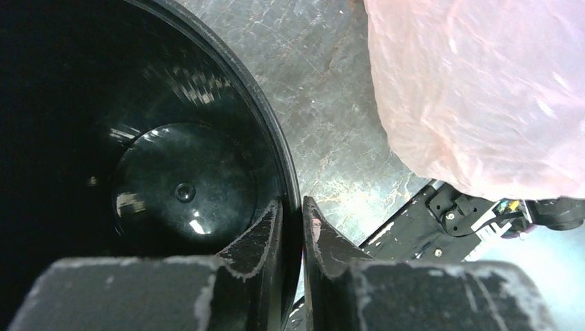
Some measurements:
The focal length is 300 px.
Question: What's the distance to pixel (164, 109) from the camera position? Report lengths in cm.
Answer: 21.4 centimetres

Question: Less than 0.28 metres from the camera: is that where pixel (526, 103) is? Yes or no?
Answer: Yes

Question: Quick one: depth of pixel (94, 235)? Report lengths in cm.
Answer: 21.2 centimetres

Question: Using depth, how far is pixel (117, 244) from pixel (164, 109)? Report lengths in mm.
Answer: 106 millimetres

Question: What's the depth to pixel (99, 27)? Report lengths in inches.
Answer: 6.3 inches

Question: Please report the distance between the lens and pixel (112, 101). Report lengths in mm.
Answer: 199 millimetres

